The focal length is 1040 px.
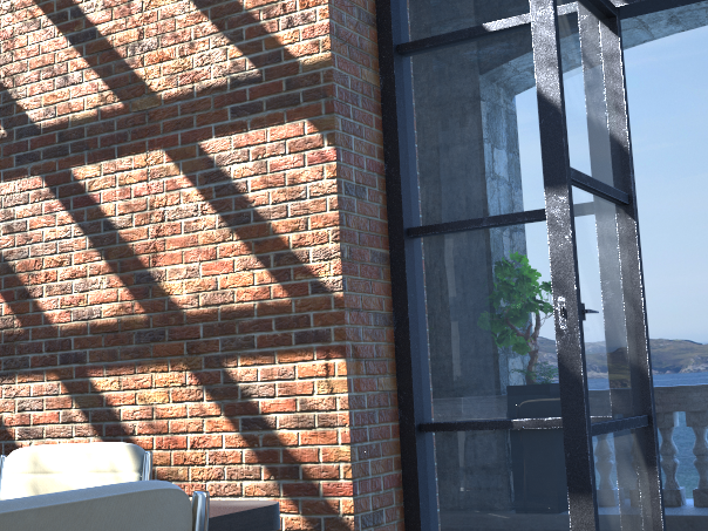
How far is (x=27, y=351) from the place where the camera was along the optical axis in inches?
196

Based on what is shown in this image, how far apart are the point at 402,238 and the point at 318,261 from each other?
17.7 inches

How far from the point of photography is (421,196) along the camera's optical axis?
4.50m

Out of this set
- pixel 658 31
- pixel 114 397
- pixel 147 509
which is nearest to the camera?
pixel 147 509

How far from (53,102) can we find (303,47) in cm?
144

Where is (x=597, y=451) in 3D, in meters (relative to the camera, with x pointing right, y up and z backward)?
(0.79, -0.60, -3.35)

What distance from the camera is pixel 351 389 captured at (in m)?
4.08

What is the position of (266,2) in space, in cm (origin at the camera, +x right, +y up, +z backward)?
(-37, 112, -441)

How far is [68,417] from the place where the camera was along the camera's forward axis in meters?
4.81

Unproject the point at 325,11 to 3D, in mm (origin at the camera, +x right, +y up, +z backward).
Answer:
(-117, 1045, -4255)

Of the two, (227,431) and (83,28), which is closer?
(227,431)

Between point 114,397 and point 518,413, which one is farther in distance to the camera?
point 114,397

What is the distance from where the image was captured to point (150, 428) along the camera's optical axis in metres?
4.55

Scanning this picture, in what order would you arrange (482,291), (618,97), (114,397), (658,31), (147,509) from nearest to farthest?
1. (147,509)
2. (618,97)
3. (482,291)
4. (114,397)
5. (658,31)

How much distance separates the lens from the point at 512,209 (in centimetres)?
427

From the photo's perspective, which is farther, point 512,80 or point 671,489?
point 671,489

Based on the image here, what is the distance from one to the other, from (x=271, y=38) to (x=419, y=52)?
0.66 m

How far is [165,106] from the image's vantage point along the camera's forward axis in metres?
4.66

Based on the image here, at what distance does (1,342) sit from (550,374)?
2659 mm

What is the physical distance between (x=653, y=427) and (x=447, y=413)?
2.93ft

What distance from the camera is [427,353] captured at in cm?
442

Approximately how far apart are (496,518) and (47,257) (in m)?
2.41

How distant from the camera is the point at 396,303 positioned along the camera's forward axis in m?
4.42
